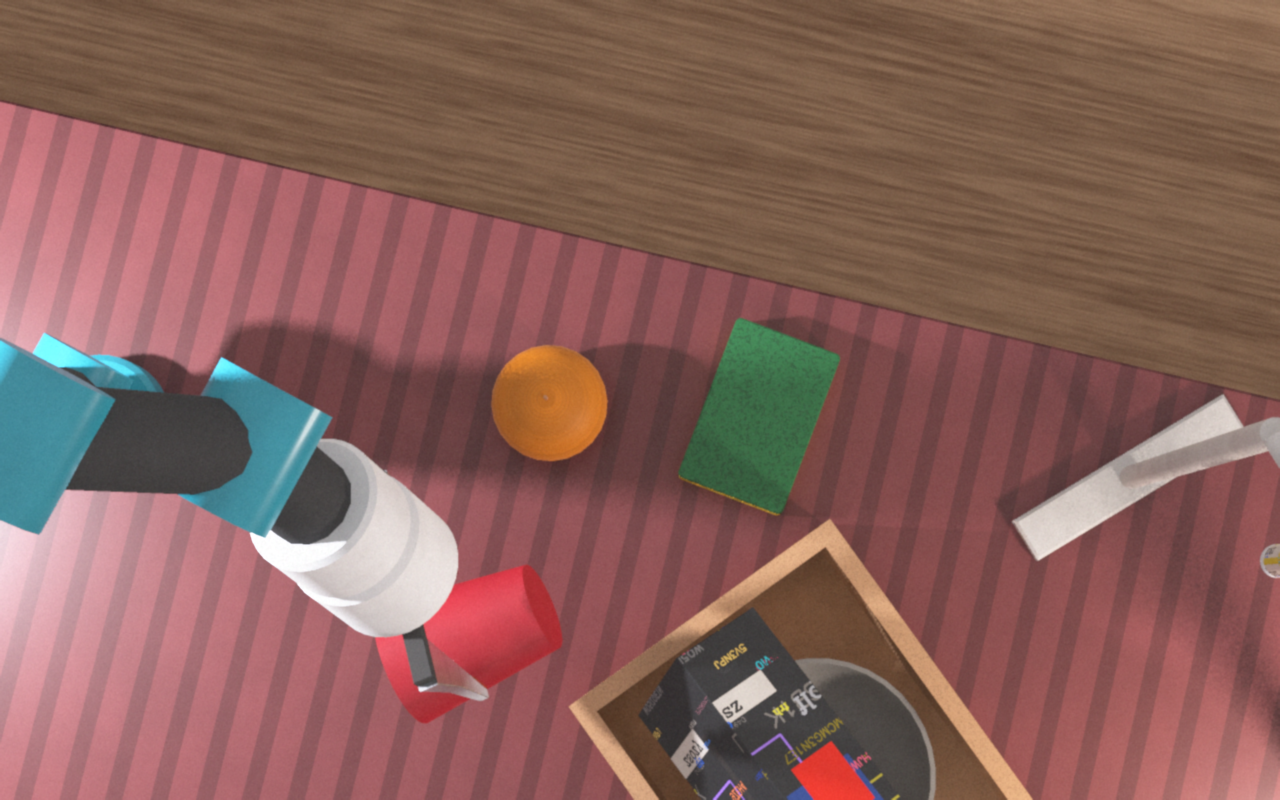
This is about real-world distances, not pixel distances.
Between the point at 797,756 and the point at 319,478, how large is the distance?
367 millimetres

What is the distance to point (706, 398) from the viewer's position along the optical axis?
155.6cm

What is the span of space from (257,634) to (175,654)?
55 millimetres

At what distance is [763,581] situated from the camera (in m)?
1.50

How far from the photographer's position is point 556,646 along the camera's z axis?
4.529 feet

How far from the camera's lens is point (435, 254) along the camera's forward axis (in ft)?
5.23

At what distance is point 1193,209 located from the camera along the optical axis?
2.31 metres

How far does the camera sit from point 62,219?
1603 mm

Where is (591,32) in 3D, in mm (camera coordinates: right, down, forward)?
(-47, -357, 2337)

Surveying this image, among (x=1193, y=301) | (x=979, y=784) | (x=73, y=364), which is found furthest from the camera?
(x=1193, y=301)

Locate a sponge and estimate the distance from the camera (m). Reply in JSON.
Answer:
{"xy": [759, 416], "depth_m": 1.553}

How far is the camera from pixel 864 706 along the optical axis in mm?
1543

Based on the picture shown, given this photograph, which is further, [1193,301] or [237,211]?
[1193,301]

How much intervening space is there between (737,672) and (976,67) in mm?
1069

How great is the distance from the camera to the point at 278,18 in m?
2.35

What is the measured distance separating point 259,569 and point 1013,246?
38.80 inches

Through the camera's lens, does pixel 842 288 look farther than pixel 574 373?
Yes

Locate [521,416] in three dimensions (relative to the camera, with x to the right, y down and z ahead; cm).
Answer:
(-7.5, 1.0, 151.9)
